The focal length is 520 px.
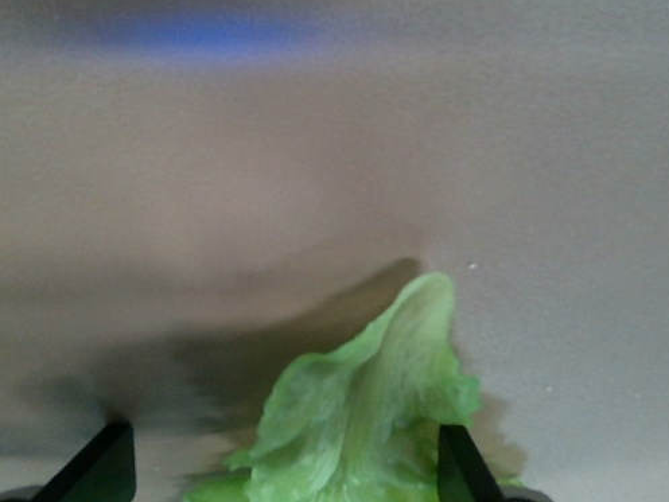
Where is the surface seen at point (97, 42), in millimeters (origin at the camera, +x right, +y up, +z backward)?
(-36, 32, -78)

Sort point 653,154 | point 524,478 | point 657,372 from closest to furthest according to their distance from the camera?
point 653,154, point 657,372, point 524,478

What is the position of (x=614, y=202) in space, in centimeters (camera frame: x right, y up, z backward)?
(6.1, 1.1, -11.4)

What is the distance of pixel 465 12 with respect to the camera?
8.3 centimetres

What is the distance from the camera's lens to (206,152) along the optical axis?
0.303 ft

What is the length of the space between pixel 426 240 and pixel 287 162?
36 mm

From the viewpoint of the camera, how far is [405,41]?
0.085 meters

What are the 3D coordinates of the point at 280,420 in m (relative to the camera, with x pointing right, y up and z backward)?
(-0.014, -0.043, -0.132)

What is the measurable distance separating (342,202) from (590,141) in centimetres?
5.0

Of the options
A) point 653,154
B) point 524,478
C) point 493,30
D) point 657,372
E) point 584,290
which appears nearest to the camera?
point 493,30

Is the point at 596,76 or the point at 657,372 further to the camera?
the point at 657,372

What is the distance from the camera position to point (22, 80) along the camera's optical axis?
0.261ft

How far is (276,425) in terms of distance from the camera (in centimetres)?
13.3

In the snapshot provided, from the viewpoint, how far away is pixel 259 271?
0.111m

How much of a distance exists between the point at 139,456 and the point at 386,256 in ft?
0.315

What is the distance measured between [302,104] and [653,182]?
0.078 m

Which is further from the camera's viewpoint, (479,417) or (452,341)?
(479,417)

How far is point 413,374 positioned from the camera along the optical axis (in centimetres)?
13.3

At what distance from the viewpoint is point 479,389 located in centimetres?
15.2

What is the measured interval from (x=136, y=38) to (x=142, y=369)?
79 millimetres

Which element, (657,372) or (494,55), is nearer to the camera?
(494,55)

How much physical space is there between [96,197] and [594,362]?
13.9 centimetres

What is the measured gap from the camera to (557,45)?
0.292 ft
